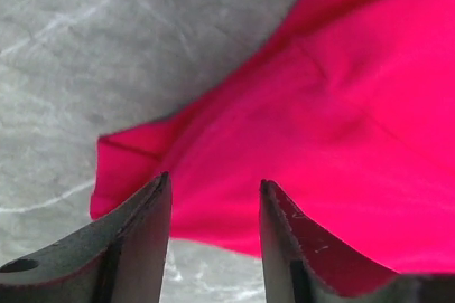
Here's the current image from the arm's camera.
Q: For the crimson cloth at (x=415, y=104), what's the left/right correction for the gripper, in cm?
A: right by 7.7
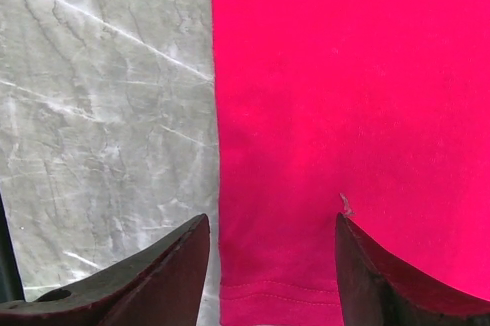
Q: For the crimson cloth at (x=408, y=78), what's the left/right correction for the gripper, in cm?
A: right by 4.8
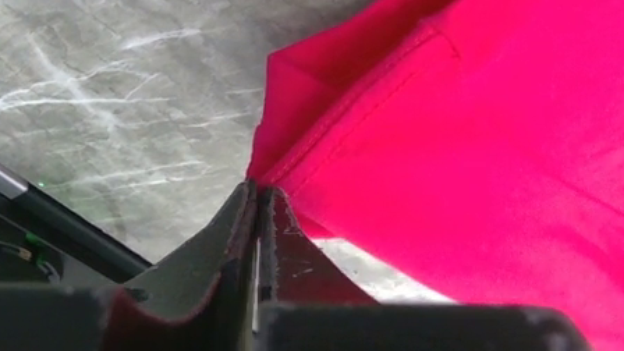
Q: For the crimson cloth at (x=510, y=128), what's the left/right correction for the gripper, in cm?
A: right by 10.2
